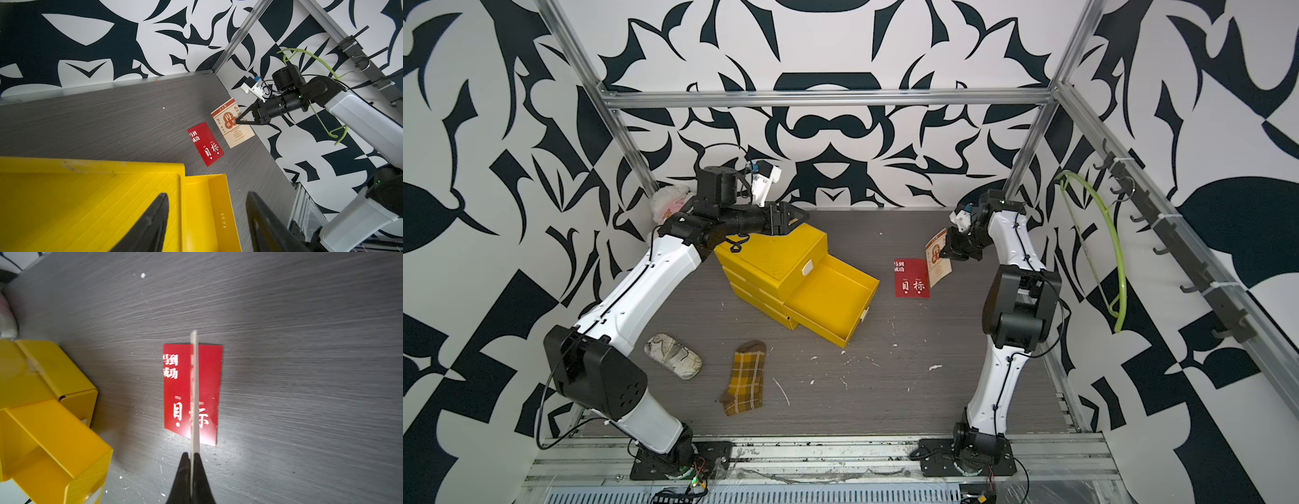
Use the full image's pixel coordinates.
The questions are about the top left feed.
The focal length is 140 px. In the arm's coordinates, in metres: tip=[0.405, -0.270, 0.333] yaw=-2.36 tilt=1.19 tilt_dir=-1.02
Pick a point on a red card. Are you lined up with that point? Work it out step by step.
Red card: pixel (205, 144)
Going straight down, the gripper lands at: (133, 226)
Offset right in the picture ≈ 0.182 m
Offset up in the picture ≈ 0.240 m
Picture right, in the arm's axes = (cos(yaw), sin(yaw)) = (cos(-2.36), sin(-2.36)) = (-0.710, -0.704)
Picture up, in the arm's axes = (-sin(yaw), cos(yaw)) = (0.704, -0.710)
Move = offset right × picture right + offset up × picture up = 0.182 × (-0.710, -0.704) + 0.240 × (0.704, -0.710) = (0.040, -0.299) m
New position = tip + move = (0.405, -0.270) + (0.040, -0.299) = (0.445, -0.569) m
Distance to move = √(0.040² + (-0.299)²) = 0.302 m
Lined up (within 0.02 m)? 0.302 ≥ 0.02, so no
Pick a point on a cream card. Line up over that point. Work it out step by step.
Cream card: pixel (234, 129)
Going straight down, the gripper lands at: (133, 226)
Offset right in the picture ≈ 0.234 m
Offset up in the picture ≈ 0.258 m
Picture right, in the arm's axes = (cos(yaw), sin(yaw)) = (cos(-2.36), sin(-2.36)) = (-0.710, -0.704)
Picture up, in the arm's axes = (-sin(yaw), cos(yaw)) = (0.704, -0.710)
Move = offset right × picture right + offset up × picture up = 0.234 × (-0.710, -0.704) + 0.258 × (0.704, -0.710) = (0.015, -0.348) m
New position = tip + move = (0.405, -0.270) + (0.015, -0.348) = (0.420, -0.618) m
Distance to move = √(0.015² + (-0.348)²) = 0.348 m
Already lined up (within 0.02 m)? 0.348 ≥ 0.02, so no
